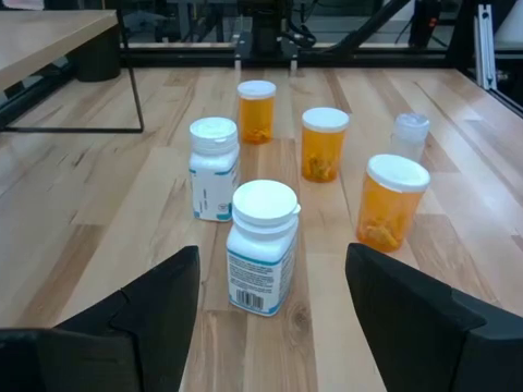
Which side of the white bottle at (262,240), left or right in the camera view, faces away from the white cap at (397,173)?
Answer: left
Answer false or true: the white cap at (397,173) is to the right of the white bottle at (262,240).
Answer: true
